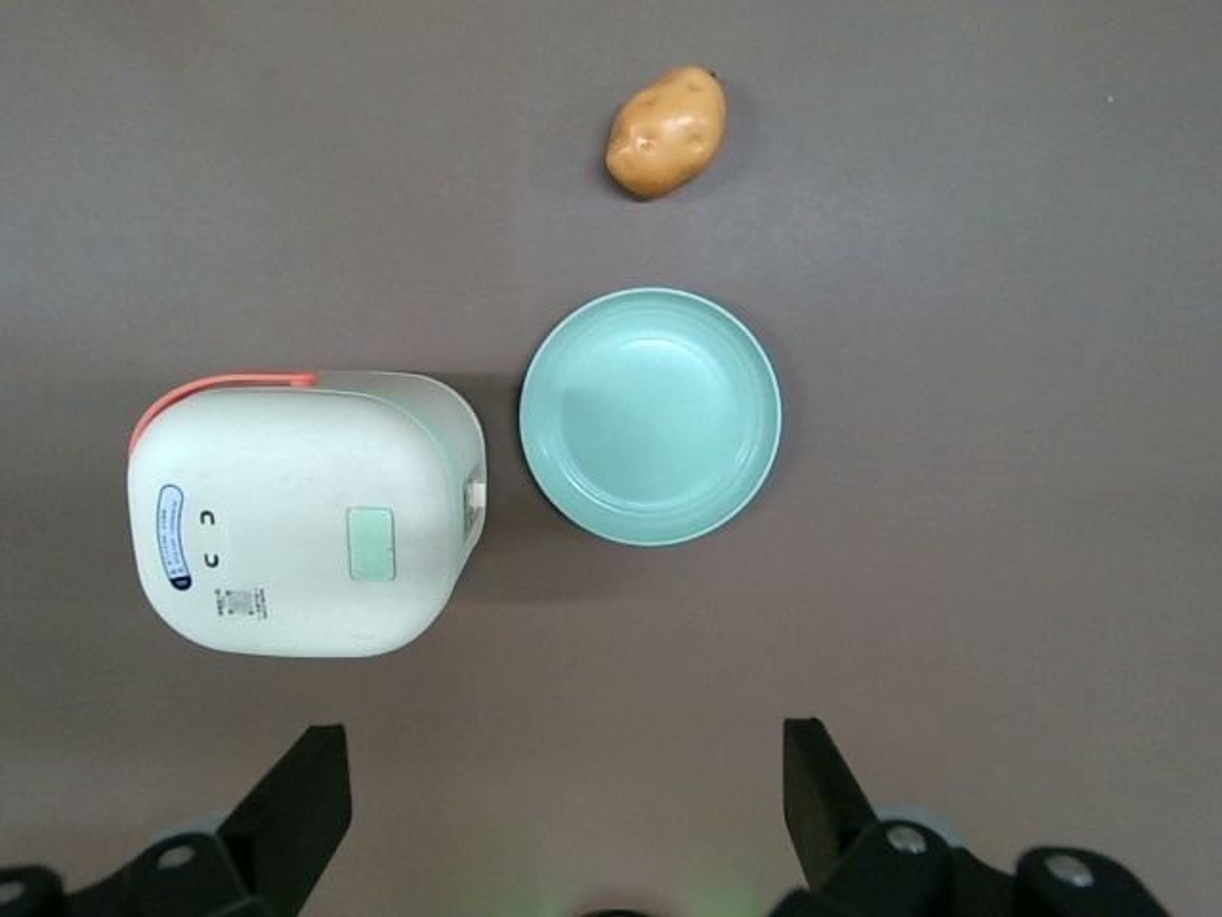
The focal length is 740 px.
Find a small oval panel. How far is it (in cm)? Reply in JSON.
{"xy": [168, 537], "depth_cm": 41.9}
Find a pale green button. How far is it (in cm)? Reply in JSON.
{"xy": [367, 545], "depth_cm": 41.8}
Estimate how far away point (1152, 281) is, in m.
0.56
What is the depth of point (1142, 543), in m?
0.60
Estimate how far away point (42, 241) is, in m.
0.57
